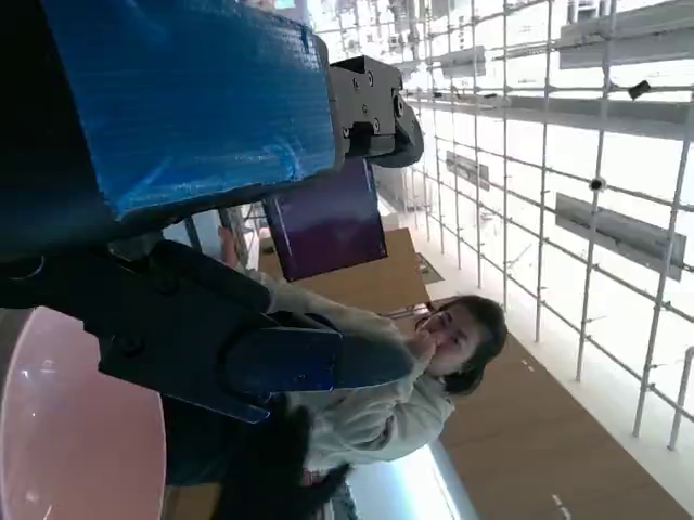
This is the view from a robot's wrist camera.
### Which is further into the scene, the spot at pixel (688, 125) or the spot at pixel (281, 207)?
The spot at pixel (688, 125)

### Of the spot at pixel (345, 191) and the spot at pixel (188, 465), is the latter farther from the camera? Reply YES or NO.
NO

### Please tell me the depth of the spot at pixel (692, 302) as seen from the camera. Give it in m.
Around 2.42 metres

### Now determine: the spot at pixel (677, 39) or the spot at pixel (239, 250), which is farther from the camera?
The spot at pixel (677, 39)

